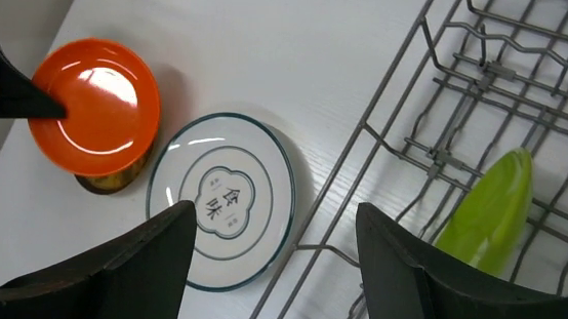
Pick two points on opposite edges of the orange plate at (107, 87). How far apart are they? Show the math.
Actual size: about 15.5 cm
Edges: (88, 175), (102, 39)
Size in the image = sqrt((102 - 88)^2 + (175 - 39)^2) = 137 px
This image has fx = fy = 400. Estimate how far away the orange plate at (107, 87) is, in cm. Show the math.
Depth = focal length * actual size / size in the image = 400 * 15.5 / 137 = 45.3 cm
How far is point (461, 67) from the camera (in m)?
0.35
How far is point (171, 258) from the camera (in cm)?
11.9
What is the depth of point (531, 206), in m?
0.31
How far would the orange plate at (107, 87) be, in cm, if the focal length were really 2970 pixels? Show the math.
Depth = focal length * actual size / size in the image = 2970 * 15.5 / 137 = 336.0 cm
